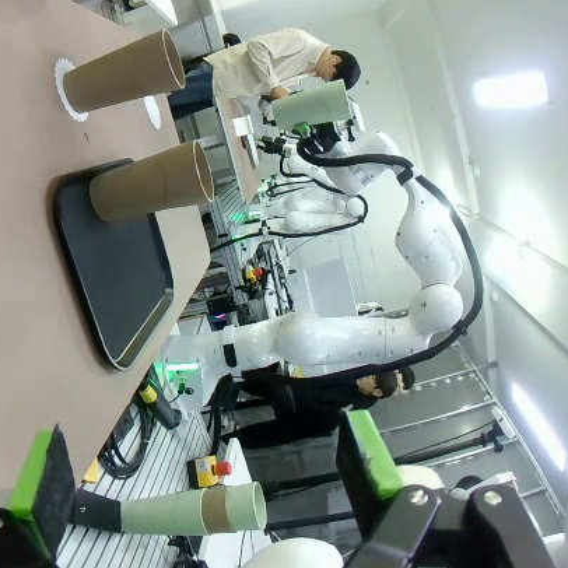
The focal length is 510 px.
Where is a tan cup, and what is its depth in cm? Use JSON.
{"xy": [144, 69], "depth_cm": 63.3}
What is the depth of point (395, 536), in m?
0.074
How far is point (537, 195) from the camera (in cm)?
298.8
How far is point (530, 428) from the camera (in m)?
3.529
